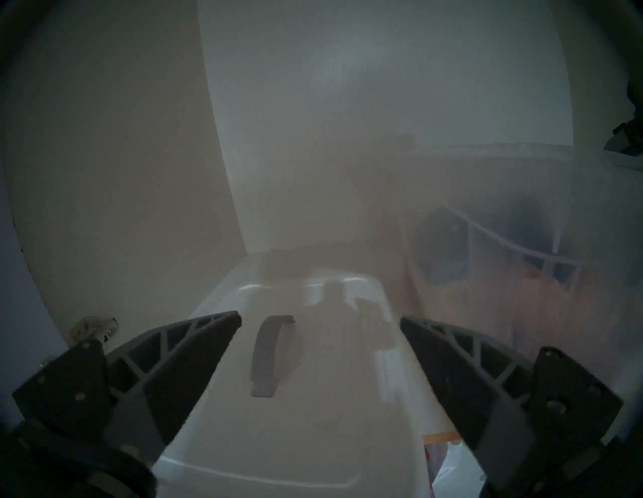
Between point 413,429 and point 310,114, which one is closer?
point 413,429

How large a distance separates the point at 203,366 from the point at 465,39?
75.9cm

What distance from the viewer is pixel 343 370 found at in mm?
266

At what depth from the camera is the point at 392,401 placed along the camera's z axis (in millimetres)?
220

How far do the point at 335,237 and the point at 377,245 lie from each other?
11.9 centimetres

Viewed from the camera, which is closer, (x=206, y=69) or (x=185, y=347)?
(x=185, y=347)

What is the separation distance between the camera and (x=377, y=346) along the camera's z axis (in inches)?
11.50

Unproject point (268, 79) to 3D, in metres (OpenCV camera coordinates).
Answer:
(-0.121, -0.399, 0.539)

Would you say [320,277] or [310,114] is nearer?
[320,277]

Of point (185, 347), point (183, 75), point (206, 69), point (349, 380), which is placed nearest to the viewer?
point (185, 347)

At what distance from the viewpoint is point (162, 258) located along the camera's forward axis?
0.380 m

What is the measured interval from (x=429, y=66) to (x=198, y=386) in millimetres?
695

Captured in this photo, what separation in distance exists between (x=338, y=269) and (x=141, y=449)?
1.582 ft

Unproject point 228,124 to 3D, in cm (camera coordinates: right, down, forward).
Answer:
(-22.9, -31.0, 58.4)

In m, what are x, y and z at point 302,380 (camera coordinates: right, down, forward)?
(-0.019, 0.147, 0.260)

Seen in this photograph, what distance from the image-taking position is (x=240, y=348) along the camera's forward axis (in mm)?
323

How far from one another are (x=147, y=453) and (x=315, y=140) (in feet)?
2.038

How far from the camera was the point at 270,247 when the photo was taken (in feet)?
2.290

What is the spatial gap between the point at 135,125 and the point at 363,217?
52.1cm

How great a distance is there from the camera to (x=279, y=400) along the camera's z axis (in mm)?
240

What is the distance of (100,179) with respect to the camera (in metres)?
0.269

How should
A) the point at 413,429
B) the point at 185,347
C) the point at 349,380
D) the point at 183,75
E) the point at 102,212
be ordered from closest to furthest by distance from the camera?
the point at 185,347 → the point at 413,429 → the point at 349,380 → the point at 102,212 → the point at 183,75

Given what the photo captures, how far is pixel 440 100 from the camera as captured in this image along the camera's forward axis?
52.8cm
